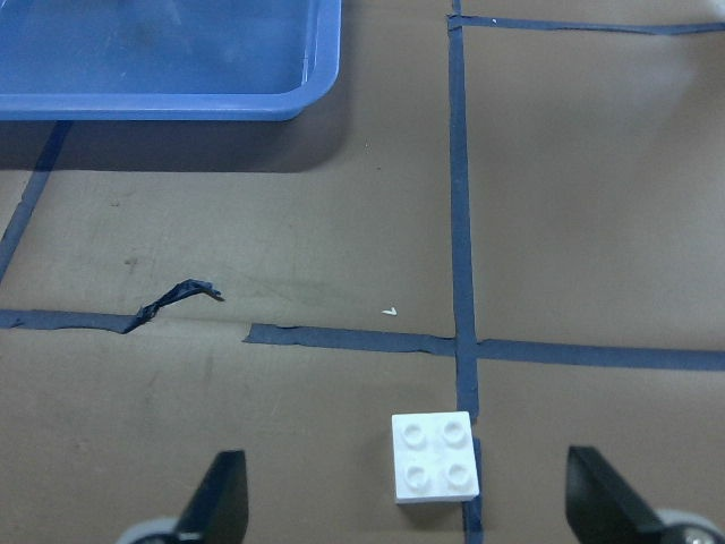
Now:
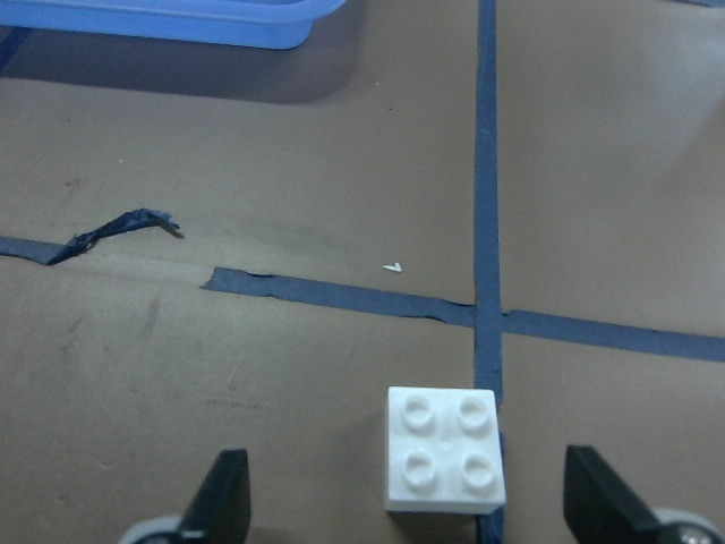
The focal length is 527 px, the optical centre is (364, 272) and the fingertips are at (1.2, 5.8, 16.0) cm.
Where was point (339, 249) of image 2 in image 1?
[346, 300]
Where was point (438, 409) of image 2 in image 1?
[429, 430]
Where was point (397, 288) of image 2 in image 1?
[394, 329]
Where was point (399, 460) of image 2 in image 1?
[402, 470]
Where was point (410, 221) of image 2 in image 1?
[401, 270]
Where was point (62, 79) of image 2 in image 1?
[106, 168]
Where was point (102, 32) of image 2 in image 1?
[133, 119]
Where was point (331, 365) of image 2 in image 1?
[348, 396]
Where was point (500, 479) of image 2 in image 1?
[474, 478]
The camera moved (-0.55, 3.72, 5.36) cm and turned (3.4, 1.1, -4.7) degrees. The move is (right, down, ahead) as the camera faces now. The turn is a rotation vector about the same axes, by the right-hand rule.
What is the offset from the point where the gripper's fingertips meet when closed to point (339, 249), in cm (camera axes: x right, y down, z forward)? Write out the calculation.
In image 1: (346, 300)
Lens distortion: small
With the camera's turn undone = (346, 300) rotated by (-3.4, -1.1, 4.7) degrees = (332, 330)
Disparity in y = 330 - 249 = 81 px
Pixels from centre = 330 - 272 = 58 px
Depth = (focal length * move down - pixels from centre * move ahead) / disparity = (527 * 3.72 - 58 * 5.36) / 81 = (1960.44 - 310.88) / 81 = 1649.56 / 81 = 20.4 cm
Right of the camera = (x - centre x) * depth / focal length = (339 - 364) * 20.4 / 527 = -1.0 cm
Down from the camera = (y - centre y) * depth / focal length = (249 - 272) * 20.4 / 527 = -0.9 cm
Offset = (right, down, depth) - fingertips = (-1.0, -0.9, 20.4) - (1.2, 5.8, 16.0) = (-2.2, -6.7, 4.4) cm
Would closing now pinch that exact spot? no
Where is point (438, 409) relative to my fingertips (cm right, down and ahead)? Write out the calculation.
In image 1: (429, 430)
Lens distortion: small
With the camera's turn undone = (429, 430) rotated by (-3.4, -1.1, 4.7) degrees = (405, 469)
Disparity in y = 469 - 409 = 60 px
Pixels from centre = 469 - 272 = 197 px
Depth = (focal length * move down - pixels from centre * move ahead) / disparity = (527 * 3.72 - 197 * 5.36) / 60 = (1960.44 - 1055.92) / 60 = 904.52 / 60 = 15.1 cm
Right of the camera = (x - centre x) * depth / focal length = (438 - 364) * 15.1 / 527 = 2.1 cm
Down from the camera = (y - centre y) * depth / focal length = (409 - 272) * 15.1 / 527 = 3.9 cm
Offset = (right, down, depth) - fingertips = (2.1, 3.9, 15.1) - (1.2, 5.8, 16.0) = (0.9, -1.9, -0.9) cm
Would closing now pinch that exact spot? no
